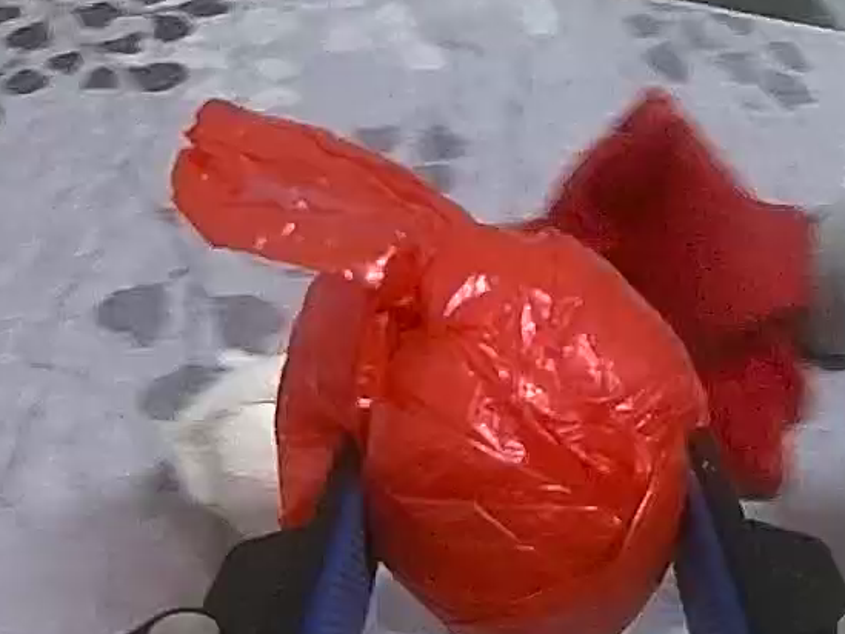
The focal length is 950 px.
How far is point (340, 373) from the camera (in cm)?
12.3
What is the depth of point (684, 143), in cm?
26.6
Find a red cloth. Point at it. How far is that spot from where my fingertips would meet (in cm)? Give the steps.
Where the fingertips would meet: pixel (521, 459), depth: about 13.1 cm
Red cloth: pixel (716, 257), depth: about 25.7 cm
Ahead = object depth - fingertip depth = 25.7 - 13.1 = 12.6 cm
Right of the fingertips: about 5.4 cm
Down from the fingertips: about -2.3 cm
Straight-line distance = sqrt(ahead^2 + right^2 + down^2) = sqrt(12.6^2 + 5.4^2 + (-2.3)^2) = 13.9 cm
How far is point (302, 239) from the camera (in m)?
0.132
